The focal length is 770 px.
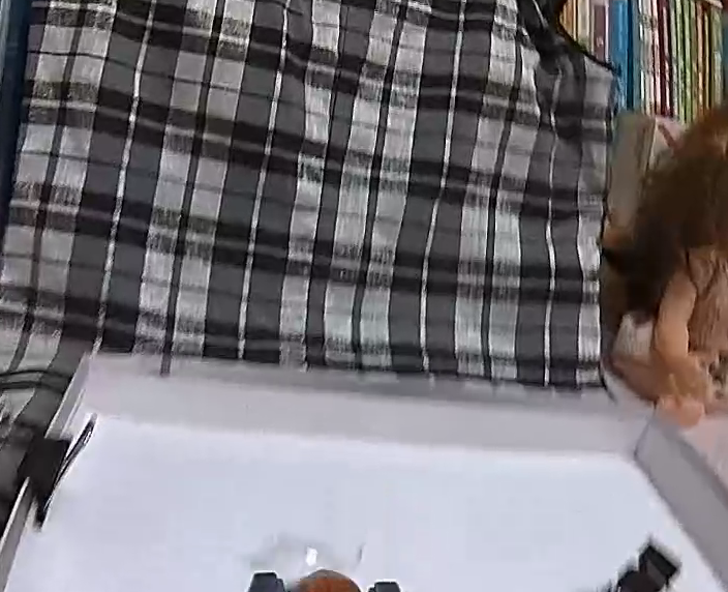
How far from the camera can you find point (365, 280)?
480mm

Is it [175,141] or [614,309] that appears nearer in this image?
[175,141]

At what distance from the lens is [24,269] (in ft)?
1.36

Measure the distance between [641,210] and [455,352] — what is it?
185 mm

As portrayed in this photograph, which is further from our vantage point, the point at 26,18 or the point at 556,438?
the point at 26,18

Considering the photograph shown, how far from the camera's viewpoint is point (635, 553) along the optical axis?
322 mm

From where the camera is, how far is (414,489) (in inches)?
13.44

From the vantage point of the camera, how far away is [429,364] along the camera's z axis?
0.47 meters

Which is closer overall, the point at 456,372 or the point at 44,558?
the point at 44,558

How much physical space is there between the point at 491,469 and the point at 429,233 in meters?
0.18

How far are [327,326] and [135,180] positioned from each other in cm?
14.5

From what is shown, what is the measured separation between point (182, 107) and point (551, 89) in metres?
0.25

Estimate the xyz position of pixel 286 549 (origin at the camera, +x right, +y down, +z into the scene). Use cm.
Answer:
(-3.0, 9.7, 28.6)

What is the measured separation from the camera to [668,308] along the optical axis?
0.51 metres

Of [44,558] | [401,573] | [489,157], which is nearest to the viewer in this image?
[44,558]

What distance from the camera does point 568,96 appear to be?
20.22 inches

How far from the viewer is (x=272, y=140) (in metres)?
0.46

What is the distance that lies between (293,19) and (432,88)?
0.10 meters

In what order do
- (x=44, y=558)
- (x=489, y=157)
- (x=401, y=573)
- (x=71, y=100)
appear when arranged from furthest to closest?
1. (x=489, y=157)
2. (x=71, y=100)
3. (x=401, y=573)
4. (x=44, y=558)

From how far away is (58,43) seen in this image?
1.362 feet

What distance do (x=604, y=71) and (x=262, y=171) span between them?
0.792 ft

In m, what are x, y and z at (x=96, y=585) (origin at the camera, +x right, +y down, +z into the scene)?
(-0.093, 0.098, 0.242)

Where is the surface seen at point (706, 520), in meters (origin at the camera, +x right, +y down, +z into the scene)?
(0.167, 0.102, 0.334)
